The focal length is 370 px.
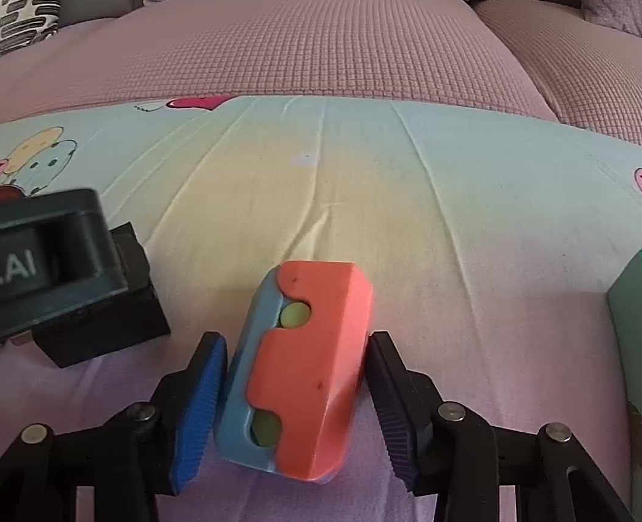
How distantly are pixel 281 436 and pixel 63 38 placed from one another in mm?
926

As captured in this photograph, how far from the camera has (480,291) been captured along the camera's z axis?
133 mm

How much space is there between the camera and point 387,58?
0.931ft

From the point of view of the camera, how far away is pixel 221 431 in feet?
0.321

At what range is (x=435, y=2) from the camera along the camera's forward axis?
0.433 meters

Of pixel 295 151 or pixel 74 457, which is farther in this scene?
pixel 295 151

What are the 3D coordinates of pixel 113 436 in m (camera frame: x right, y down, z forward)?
(-0.044, 0.039, 0.065)

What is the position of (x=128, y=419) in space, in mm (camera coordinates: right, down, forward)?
(-43, 37, 71)

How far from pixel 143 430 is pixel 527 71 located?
18.59 inches

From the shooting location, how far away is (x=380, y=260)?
145 mm

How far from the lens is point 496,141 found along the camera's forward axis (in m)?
0.189

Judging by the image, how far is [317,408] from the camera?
0.095 meters

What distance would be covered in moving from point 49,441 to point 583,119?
0.410 m

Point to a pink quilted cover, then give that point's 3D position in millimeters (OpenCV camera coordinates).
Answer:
(317,46), at (0, -193, 298)

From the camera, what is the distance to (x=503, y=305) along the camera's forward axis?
12.8 cm

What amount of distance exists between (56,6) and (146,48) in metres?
0.658

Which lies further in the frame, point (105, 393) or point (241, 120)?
point (241, 120)
